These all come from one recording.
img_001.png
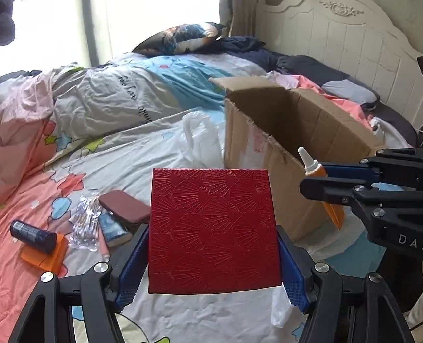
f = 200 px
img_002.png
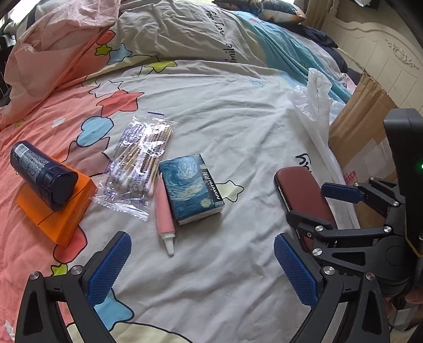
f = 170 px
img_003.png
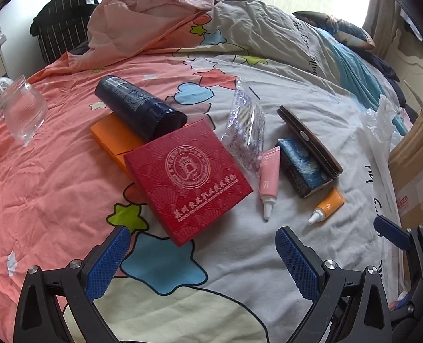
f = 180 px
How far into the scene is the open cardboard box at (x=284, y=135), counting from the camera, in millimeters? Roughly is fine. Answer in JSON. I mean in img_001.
{"estimate_mm": 461}
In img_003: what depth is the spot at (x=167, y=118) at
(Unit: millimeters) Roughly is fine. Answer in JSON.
{"estimate_mm": 135}
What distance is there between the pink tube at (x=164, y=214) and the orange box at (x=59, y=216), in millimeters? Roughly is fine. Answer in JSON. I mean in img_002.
{"estimate_mm": 108}
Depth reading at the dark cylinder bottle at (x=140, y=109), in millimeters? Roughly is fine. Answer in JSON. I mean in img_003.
{"estimate_mm": 139}
